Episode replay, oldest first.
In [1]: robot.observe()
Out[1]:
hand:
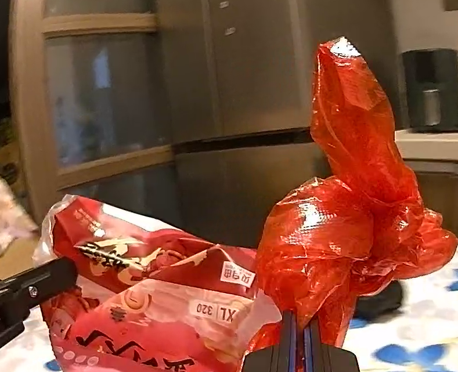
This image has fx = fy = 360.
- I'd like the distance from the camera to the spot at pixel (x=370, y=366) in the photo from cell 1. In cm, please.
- about 26.8 centimeters
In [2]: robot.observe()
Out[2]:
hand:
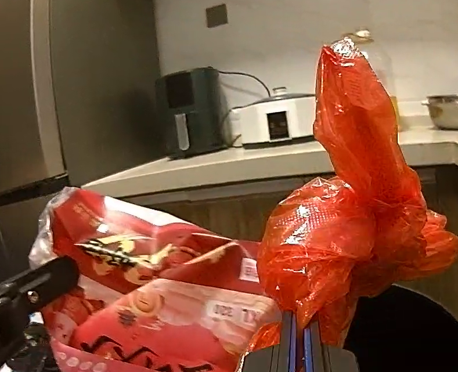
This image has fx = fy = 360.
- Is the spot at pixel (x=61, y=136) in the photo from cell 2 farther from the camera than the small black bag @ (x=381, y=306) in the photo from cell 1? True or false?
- true
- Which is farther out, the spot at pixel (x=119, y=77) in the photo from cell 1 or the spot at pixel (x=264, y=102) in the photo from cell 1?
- the spot at pixel (x=119, y=77) in the photo from cell 1
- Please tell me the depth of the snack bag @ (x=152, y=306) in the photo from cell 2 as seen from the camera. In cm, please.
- about 15.6 centimeters
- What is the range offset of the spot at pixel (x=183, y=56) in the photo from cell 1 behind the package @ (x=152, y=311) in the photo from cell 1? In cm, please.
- about 110.0 centimeters
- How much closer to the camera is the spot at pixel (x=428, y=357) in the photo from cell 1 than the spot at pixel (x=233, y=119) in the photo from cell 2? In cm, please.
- 106.6 centimeters
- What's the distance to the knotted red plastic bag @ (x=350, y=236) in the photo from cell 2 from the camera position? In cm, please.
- about 11.8 centimeters
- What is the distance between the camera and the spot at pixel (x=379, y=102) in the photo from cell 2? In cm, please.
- about 11.3 centimeters
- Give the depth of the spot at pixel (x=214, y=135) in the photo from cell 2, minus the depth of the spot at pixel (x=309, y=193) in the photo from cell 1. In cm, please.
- 106.2 centimeters
